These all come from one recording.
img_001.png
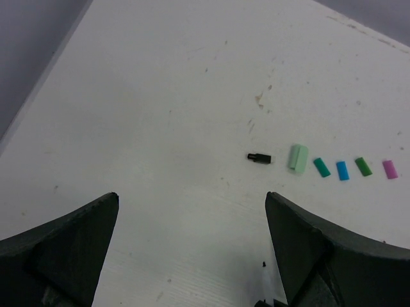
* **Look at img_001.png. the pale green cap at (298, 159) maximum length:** 44 millimeters.
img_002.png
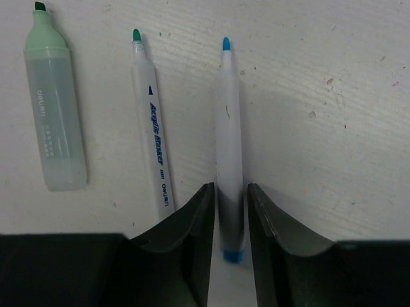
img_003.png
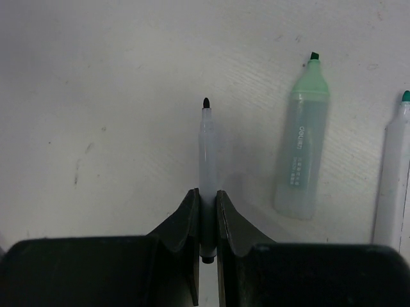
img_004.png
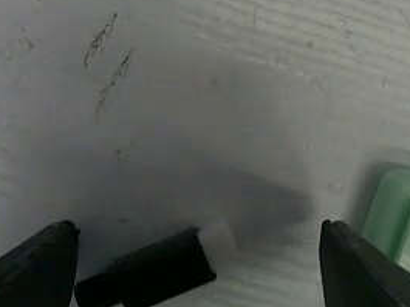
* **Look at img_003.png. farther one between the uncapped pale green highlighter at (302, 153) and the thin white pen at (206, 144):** The uncapped pale green highlighter.
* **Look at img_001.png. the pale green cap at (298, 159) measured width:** 26 millimeters.
